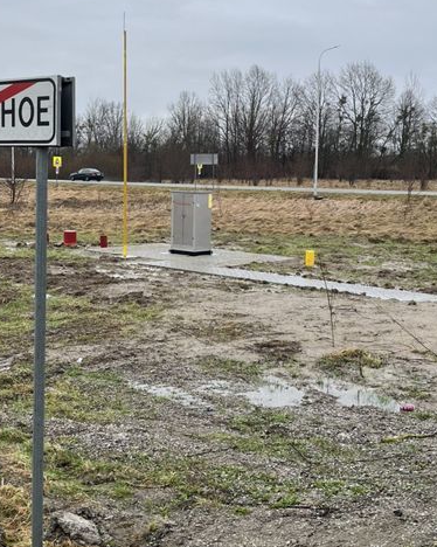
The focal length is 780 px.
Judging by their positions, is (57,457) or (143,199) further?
(143,199)

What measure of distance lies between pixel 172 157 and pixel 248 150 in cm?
908

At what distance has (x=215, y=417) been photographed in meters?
6.51

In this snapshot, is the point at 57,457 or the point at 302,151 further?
the point at 302,151

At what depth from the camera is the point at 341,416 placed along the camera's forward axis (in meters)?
6.64

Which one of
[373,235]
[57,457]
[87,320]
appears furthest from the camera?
[373,235]

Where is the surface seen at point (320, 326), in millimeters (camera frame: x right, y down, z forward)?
(1328, 685, 10282)

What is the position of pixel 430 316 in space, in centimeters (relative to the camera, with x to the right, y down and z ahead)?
(297, 59, 1114)

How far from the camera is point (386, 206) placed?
1378 inches

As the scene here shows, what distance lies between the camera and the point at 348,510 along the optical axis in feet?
15.2

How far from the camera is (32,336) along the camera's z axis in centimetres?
933

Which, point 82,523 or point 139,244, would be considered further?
point 139,244

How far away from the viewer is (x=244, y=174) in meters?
64.1

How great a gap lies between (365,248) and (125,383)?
46.9 feet

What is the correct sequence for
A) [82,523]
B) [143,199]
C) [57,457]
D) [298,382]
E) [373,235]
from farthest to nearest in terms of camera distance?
[143,199] → [373,235] → [298,382] → [57,457] → [82,523]

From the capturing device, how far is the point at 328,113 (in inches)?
2914

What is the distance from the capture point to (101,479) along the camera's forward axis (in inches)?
200

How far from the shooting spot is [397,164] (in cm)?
6649

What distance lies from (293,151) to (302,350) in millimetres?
66465

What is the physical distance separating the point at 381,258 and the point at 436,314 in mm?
7296

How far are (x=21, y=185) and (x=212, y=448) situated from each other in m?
33.7

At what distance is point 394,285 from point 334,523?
1008 cm

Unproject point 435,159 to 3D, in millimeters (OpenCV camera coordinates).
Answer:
(16516, -8740, 59877)
